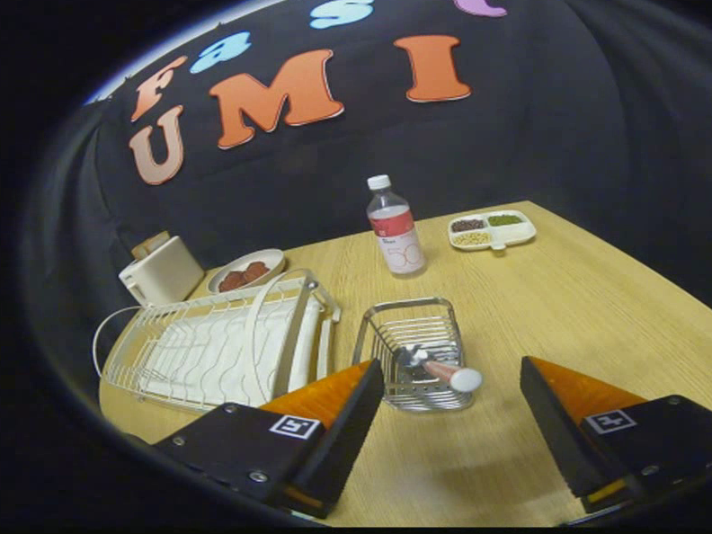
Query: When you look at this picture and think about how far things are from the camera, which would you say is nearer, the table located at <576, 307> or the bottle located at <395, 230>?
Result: table
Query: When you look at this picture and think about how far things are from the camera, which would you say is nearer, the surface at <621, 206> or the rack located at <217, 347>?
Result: rack located at <217, 347>
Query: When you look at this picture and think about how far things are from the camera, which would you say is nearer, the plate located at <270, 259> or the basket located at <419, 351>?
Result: basket
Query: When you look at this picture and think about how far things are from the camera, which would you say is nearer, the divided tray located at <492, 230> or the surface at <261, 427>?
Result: surface at <261, 427>
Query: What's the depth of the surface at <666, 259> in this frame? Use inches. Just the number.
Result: 18.4
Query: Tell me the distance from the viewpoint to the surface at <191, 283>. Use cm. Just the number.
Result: 66.6
